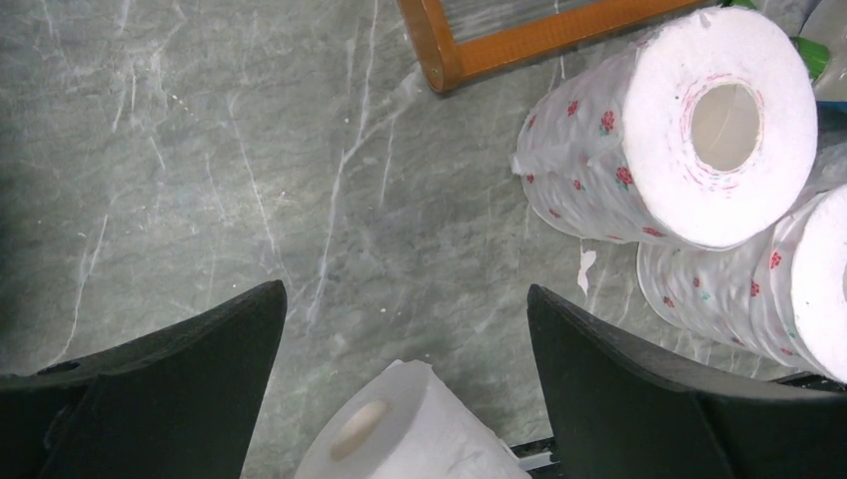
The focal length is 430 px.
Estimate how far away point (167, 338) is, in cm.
9.1
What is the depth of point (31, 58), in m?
0.239
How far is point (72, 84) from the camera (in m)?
0.244
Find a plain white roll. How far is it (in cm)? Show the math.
Pixel: (662, 159)
Opposite edges: (620, 53), (732, 247)
Apparent size = sqrt((732 - 620)^2 + (247 - 53)^2) = 224 px
True size: about 10.7 cm
Depth = focal length * true size / apparent size = 430 * 10.7 / 224 = 20.5 cm
